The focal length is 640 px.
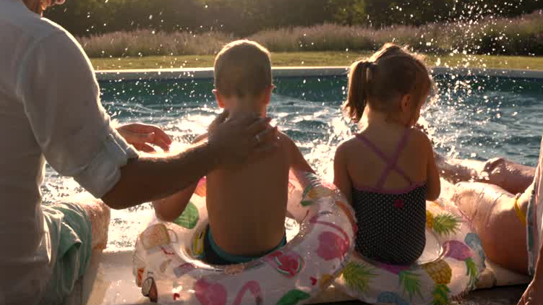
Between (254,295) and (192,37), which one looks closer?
(254,295)

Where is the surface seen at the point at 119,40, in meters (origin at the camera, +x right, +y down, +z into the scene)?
(-4.16, -3.08, 17.20)

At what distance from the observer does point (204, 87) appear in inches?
458

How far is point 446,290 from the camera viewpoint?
2.67 meters

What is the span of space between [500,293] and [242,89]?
146cm

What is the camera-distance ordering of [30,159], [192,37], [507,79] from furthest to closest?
[192,37] > [507,79] > [30,159]

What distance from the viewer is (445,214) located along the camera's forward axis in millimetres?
3076

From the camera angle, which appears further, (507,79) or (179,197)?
(507,79)

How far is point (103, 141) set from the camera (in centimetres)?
204

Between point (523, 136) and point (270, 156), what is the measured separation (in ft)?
23.1

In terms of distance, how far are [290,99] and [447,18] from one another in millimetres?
19850

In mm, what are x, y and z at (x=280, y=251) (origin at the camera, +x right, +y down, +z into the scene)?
(33, 376, 2448)

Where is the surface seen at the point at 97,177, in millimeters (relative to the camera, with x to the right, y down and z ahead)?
(-560, 81, 2026)

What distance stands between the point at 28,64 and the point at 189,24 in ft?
96.4

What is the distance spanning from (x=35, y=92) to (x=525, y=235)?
85.4 inches

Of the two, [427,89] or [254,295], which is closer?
[254,295]

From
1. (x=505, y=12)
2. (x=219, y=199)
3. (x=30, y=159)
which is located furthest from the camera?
(x=505, y=12)

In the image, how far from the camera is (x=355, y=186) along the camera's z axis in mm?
2944

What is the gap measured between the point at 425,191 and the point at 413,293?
552mm

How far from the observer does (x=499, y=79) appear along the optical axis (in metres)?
12.0

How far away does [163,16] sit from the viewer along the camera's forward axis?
96.7 ft

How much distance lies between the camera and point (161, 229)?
264 centimetres

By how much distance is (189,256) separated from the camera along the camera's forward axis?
281 cm
